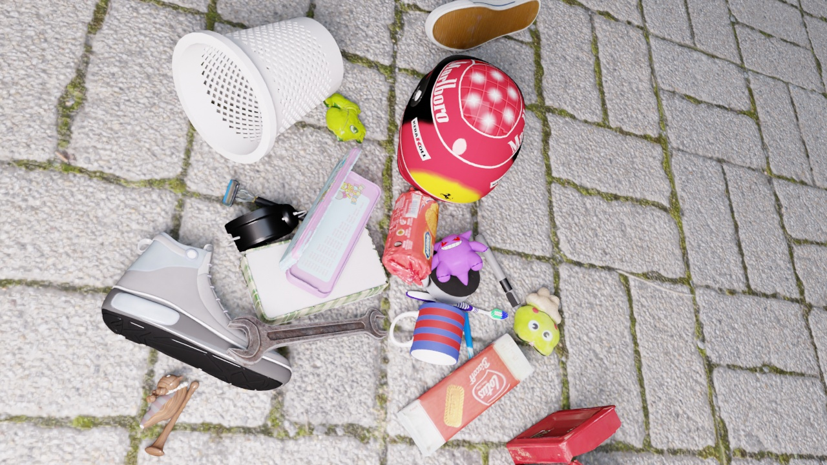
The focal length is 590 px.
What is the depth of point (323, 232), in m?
0.820
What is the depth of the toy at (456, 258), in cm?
94.4
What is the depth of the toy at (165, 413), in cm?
75.4
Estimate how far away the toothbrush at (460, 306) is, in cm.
98.7
